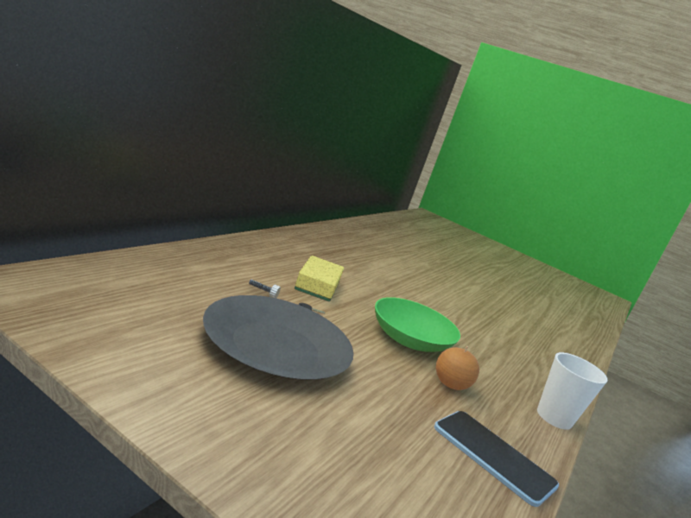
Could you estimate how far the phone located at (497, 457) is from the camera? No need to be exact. Approximately 722 mm
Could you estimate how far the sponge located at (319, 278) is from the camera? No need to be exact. Approximately 1016 mm
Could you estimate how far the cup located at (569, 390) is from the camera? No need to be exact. Approximately 837 mm
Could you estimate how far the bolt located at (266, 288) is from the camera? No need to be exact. Approximately 958 mm
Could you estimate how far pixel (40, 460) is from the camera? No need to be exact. Approximately 1093 mm
